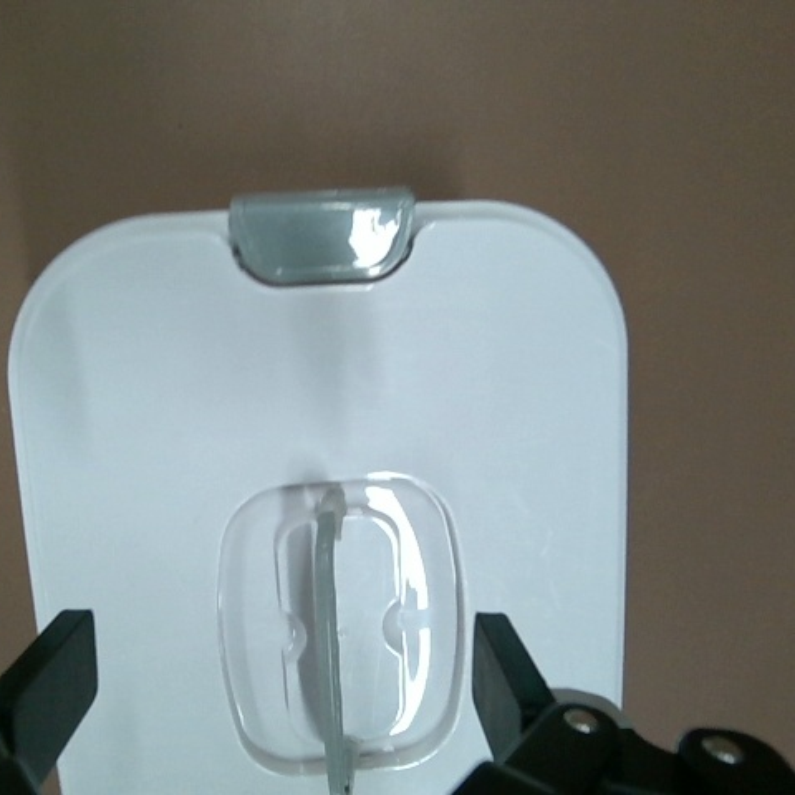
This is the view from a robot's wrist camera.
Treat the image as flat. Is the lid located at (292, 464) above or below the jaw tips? The lid located at (292, 464) appears above the jaw tips in the image.
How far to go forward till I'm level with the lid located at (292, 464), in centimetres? Around 8.1cm to go.
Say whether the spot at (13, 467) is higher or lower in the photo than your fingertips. The spot at (13, 467) is higher in the photo.
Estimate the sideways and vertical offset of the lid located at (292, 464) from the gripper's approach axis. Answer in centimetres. Move 0.2cm left and 3.3cm up.
